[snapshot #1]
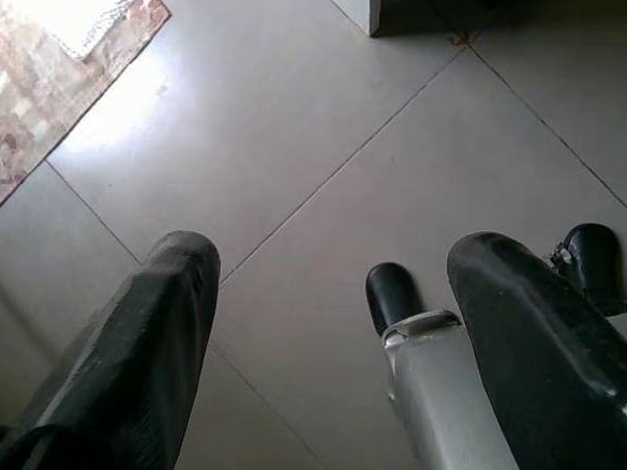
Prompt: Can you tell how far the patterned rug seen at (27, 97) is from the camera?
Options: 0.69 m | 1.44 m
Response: 0.69 m

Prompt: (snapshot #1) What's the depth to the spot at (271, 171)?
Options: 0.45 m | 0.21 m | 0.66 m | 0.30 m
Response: 0.66 m

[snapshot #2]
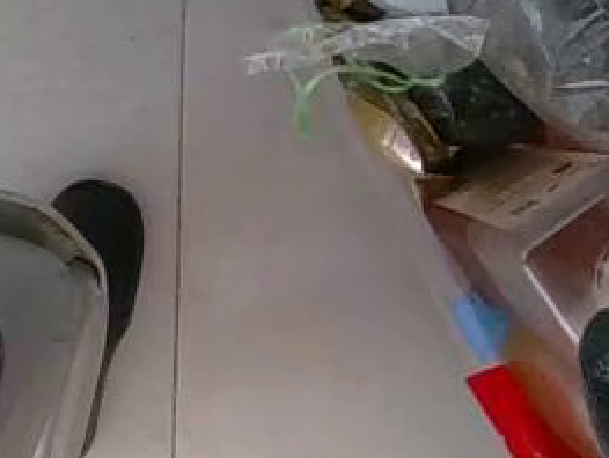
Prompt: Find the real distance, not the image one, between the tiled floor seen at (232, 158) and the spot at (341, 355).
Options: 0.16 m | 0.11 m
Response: 0.16 m

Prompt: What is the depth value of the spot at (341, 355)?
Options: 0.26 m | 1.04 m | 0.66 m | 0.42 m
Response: 0.66 m

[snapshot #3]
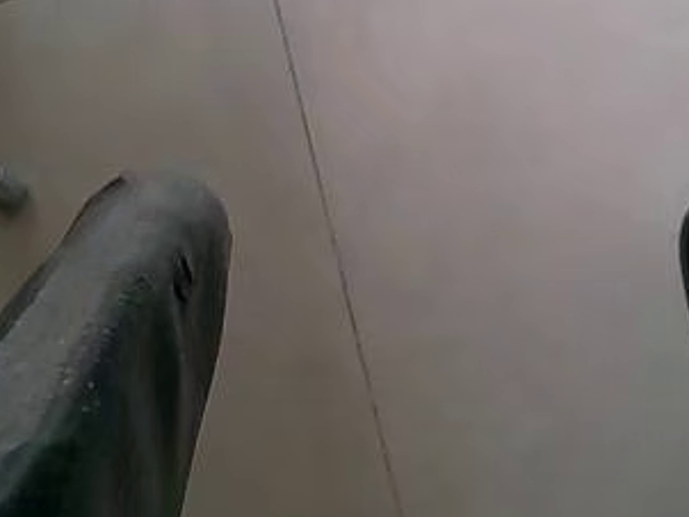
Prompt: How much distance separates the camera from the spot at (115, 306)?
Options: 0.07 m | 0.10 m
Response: 0.07 m

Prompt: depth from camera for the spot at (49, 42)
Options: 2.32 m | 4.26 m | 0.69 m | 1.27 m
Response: 0.69 m

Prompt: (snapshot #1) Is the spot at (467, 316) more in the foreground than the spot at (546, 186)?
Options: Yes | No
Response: Yes

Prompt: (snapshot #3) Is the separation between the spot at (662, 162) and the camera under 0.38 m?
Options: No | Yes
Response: No

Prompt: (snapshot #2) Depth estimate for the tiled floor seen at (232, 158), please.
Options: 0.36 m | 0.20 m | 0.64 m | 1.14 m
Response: 0.64 m

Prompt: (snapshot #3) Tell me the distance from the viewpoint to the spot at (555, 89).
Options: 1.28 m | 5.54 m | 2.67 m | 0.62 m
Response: 0.62 m

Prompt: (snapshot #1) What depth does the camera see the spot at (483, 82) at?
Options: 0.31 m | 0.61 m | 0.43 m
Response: 0.61 m

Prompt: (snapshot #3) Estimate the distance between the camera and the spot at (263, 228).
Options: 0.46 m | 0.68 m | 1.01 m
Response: 0.68 m

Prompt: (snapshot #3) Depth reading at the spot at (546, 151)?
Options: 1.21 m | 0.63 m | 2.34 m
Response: 0.63 m

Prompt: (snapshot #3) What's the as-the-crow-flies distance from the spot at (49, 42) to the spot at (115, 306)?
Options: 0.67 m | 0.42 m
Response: 0.67 m

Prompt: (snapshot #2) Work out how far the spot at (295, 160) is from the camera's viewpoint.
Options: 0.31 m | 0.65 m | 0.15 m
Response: 0.65 m

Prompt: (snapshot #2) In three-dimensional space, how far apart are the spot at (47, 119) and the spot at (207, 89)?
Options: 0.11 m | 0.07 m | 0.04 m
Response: 0.11 m

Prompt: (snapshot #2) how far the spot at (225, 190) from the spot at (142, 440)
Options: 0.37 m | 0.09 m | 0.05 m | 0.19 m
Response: 0.19 m

